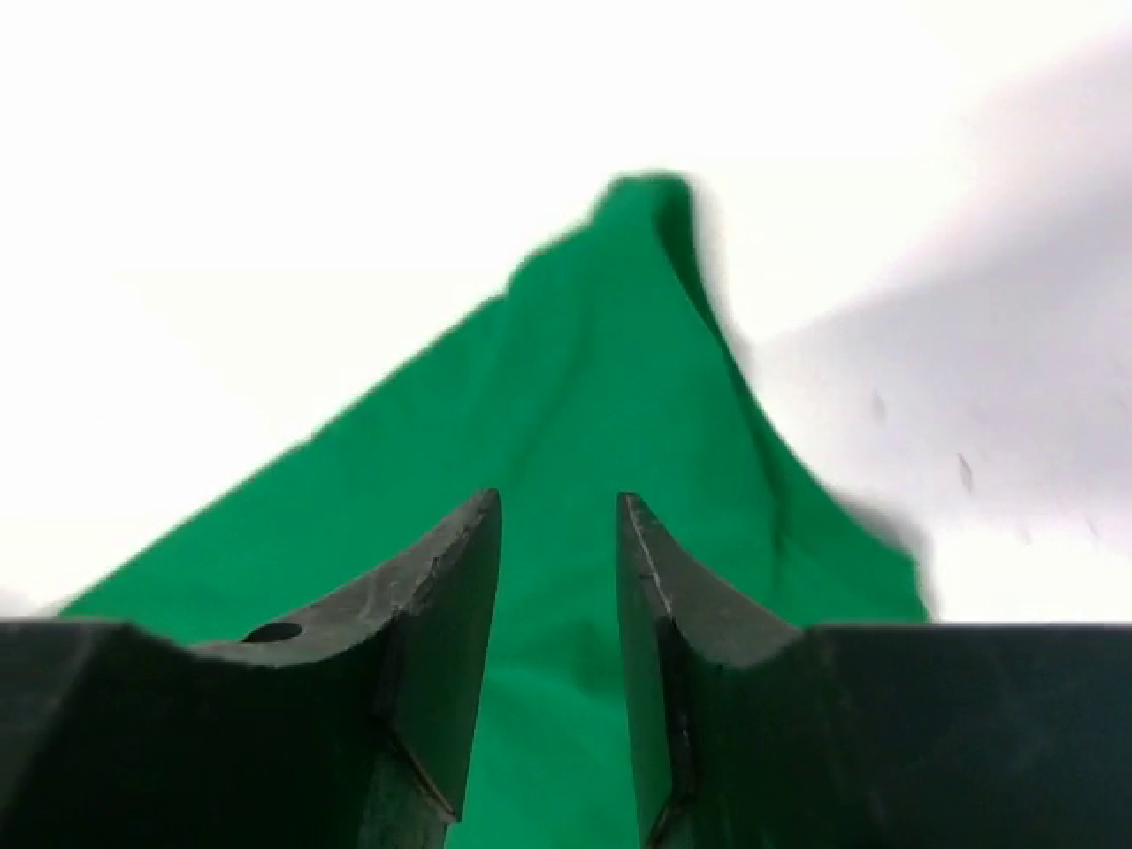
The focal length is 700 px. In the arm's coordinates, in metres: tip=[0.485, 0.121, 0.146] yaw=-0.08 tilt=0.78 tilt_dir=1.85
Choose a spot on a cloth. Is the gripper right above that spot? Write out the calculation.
Cloth: at (588, 388)
Spot straight below the gripper: (673, 424)
Gap right in the picture ~ -0.032 m
Gap up in the picture ~ 0.013 m
Picture right, in the arm's axes = (cos(yaw), sin(yaw)) = (cos(-0.08), sin(-0.08)) = (0.997, -0.080)
Picture up, in the arm's axes = (-sin(yaw), cos(yaw)) = (0.080, 0.997)
Move = gap right * picture right + gap up * picture up = -0.032 * (0.997, -0.080) + 0.013 * (0.080, 0.997) = (-0.031, 0.016) m
Goal = tip + move = (0.485, 0.121) + (-0.031, 0.016) = (0.454, 0.137) m
Length of the move = sqrt((-0.031)**2 + 0.016**2) = 0.035 m
Lined up (within 0.02 m)? 0.035 >= 0.02, so no
